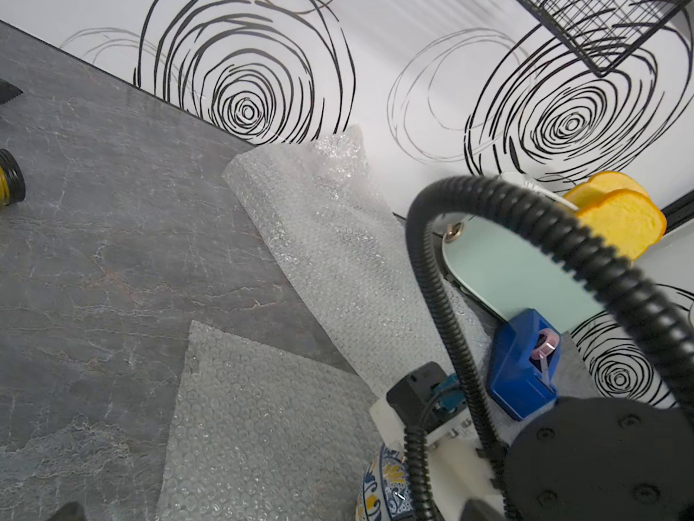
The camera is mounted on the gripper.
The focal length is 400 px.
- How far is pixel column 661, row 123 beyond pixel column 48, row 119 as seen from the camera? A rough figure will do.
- About 36 cm
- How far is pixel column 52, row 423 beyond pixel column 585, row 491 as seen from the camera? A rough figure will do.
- About 7 cm
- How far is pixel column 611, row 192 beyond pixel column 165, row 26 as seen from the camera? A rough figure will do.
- About 11 cm
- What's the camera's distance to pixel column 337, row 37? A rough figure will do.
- About 54 cm
